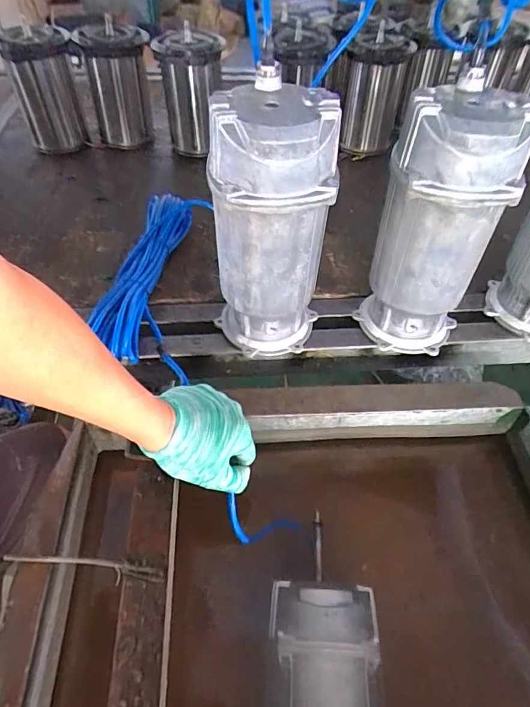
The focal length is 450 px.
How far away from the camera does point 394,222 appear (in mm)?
508

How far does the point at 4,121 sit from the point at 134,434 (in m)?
0.965

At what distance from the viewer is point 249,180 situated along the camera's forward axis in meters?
0.412

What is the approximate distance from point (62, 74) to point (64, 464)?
2.788 ft

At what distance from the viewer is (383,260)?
555mm

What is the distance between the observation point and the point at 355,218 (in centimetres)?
81.3

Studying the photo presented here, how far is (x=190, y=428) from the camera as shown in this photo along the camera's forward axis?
0.448m

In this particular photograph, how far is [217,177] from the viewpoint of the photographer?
1.448ft

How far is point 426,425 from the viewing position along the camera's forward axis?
0.595 m

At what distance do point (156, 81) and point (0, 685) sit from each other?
119.3cm

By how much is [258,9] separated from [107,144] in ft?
2.059

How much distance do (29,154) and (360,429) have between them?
37.33 inches

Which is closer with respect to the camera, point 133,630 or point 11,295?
point 11,295

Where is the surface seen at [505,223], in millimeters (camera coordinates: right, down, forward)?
(402, -216, 753)

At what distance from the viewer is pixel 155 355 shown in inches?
23.61

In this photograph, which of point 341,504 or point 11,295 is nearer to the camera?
point 11,295

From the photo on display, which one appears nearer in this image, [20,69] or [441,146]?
[441,146]

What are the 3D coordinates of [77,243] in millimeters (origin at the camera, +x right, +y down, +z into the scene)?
(-323, -190, 775)

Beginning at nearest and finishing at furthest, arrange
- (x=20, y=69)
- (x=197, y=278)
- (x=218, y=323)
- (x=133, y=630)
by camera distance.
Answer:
(x=133, y=630) → (x=218, y=323) → (x=197, y=278) → (x=20, y=69)

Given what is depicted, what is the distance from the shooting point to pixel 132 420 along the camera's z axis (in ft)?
1.269

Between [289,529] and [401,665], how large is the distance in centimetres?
20.5

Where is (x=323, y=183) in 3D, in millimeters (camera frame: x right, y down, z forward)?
(57, -167, 441)

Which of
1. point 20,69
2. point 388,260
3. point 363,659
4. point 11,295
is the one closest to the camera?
point 11,295
